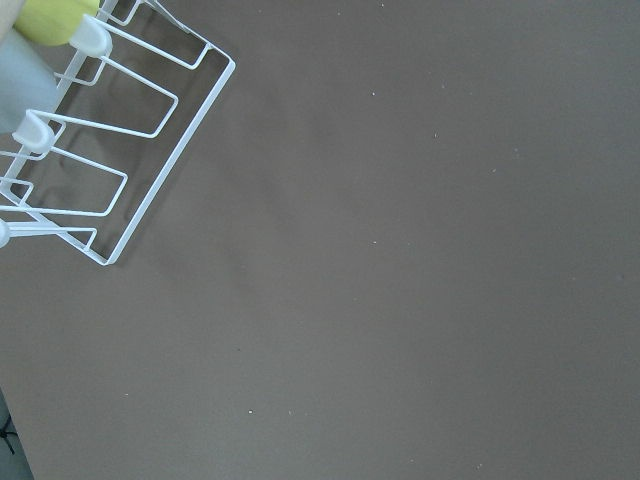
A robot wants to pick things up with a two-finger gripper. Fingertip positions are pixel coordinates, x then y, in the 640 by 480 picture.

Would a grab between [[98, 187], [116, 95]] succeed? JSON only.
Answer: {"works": false, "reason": "misses"}

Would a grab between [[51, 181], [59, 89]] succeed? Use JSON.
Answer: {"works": true}

